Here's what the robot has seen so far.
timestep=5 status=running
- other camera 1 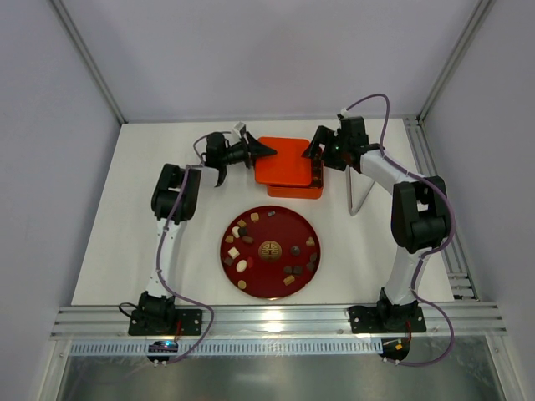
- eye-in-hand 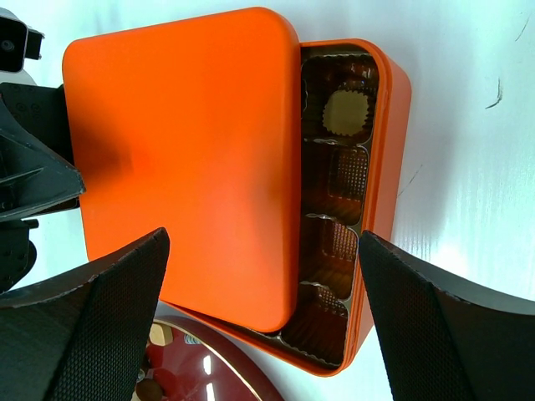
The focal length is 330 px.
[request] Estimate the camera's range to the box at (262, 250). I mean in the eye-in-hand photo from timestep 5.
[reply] 18.2 centimeters.
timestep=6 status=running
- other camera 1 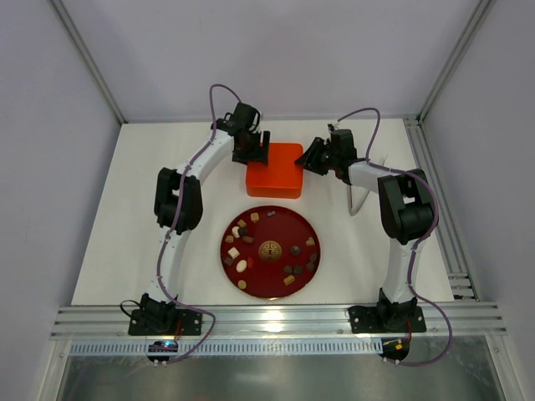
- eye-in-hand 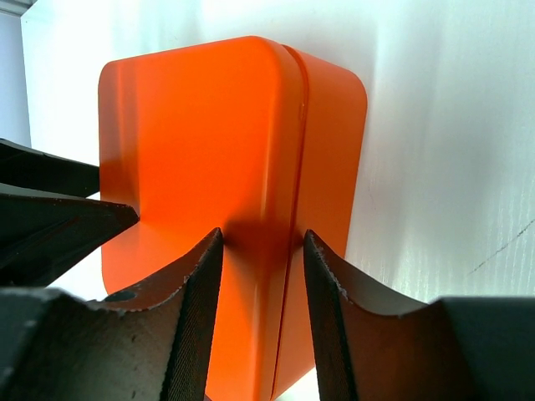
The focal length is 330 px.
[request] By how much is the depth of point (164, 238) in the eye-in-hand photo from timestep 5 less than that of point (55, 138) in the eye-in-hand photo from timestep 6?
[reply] 37.6 centimeters.
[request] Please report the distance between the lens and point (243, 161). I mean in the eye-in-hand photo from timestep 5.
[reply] 17.6 centimeters.
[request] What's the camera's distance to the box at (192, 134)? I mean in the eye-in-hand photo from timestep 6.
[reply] 15.4 centimeters.
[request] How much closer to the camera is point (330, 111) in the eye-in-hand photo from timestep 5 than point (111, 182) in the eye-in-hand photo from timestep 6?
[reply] 3.7 centimeters.
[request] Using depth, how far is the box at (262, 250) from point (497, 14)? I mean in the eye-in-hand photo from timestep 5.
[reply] 17.3 centimeters.
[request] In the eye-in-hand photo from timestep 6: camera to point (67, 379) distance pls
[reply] 3.8 centimeters.
